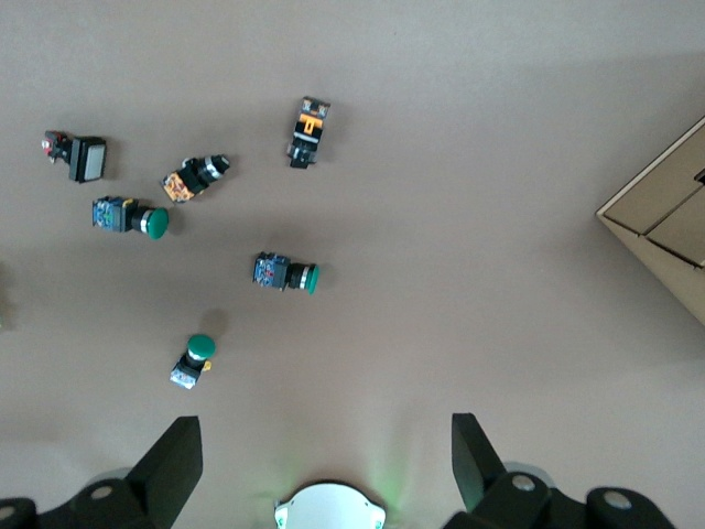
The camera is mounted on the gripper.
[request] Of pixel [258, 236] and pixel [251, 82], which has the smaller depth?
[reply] In the comparison between pixel [258, 236] and pixel [251, 82], the closer to the camera is pixel [251, 82].
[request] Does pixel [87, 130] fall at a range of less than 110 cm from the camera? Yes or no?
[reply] yes
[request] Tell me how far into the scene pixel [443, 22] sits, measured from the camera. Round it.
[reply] From the viewpoint of this photo, pixel [443, 22] is 44 cm away.
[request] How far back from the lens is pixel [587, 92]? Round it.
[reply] Along the camera's viewing axis, pixel [587, 92] is 46 cm out.
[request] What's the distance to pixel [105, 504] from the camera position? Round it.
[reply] In this image, the depth of pixel [105, 504] is roughly 10 cm.
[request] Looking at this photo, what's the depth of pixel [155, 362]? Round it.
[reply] Pixel [155, 362] has a depth from the camera of 62 cm.
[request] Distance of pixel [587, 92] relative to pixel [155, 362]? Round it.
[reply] Going straight from pixel [155, 362] to pixel [587, 92] covers 66 cm.
